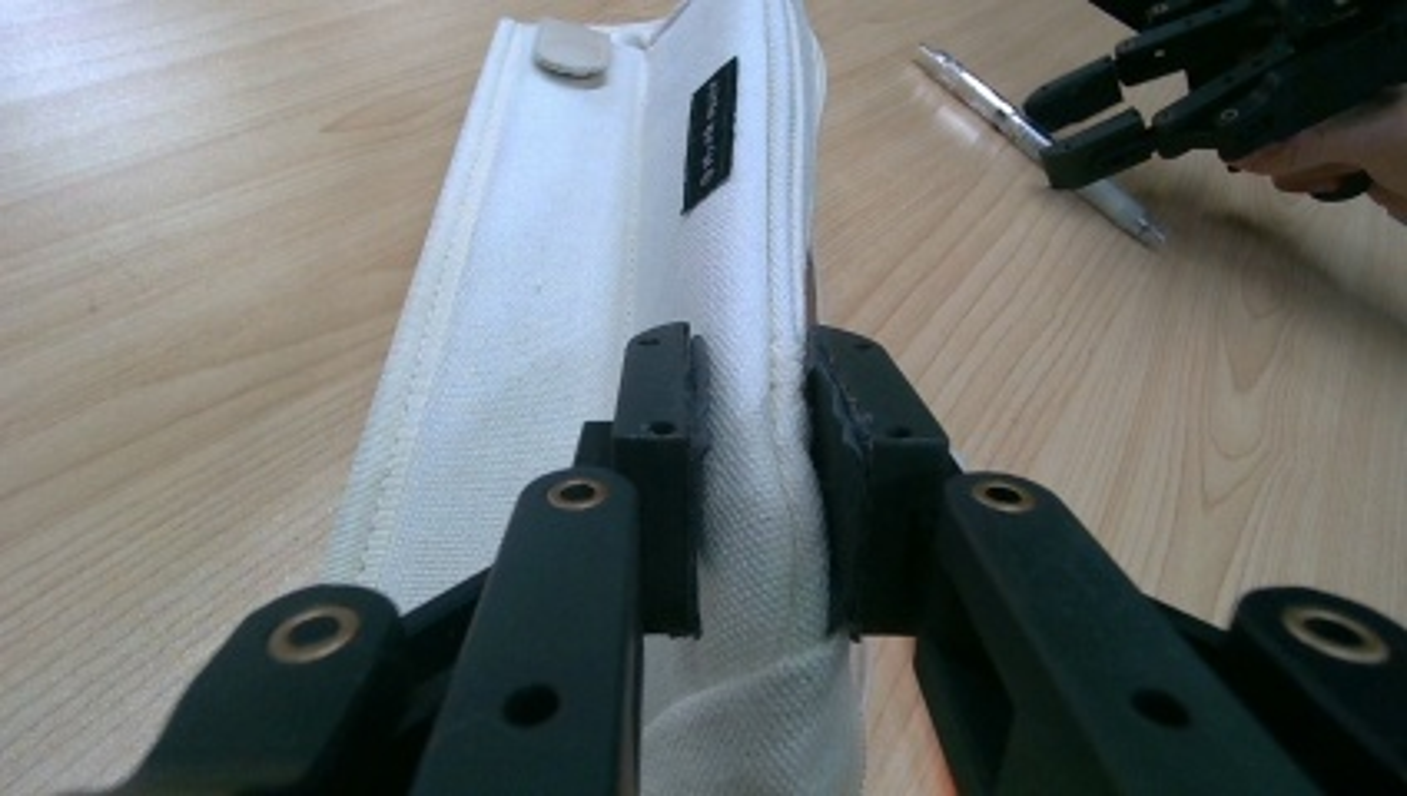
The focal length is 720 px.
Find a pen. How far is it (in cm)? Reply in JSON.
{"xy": [940, 64], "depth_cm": 35.2}
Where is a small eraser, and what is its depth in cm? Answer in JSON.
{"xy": [572, 48], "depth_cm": 25.5}
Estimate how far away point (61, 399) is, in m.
0.16
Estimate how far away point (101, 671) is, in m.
0.13
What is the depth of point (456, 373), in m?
0.18
